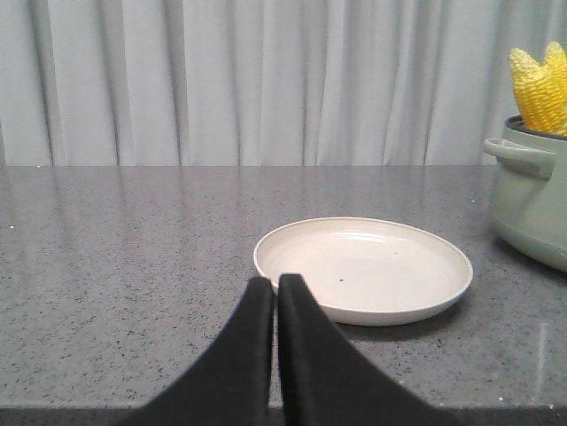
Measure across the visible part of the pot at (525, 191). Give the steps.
True size ≈ 12.2 cm
Opposite edges: (525, 127), (525, 253)
Apparent size = 253 - 127 = 126 px
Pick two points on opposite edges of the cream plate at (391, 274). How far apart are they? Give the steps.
True size ≈ 18.2 cm
Opposite edges: (254, 260), (469, 282)
Apparent size = √((469 - 254)² + (282 - 260)²) = 216 px
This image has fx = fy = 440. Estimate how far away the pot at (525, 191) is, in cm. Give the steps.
Depth = focal length · true size / apparent size = 440 · 12.2 / 126 = 42.6 cm
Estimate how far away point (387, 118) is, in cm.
84.7
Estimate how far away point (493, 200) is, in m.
0.480
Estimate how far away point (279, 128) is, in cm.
85.4
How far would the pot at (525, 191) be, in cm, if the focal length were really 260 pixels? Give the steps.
Depth = focal length · true size / apparent size = 260 · 12.2 / 126 = 25.2 cm
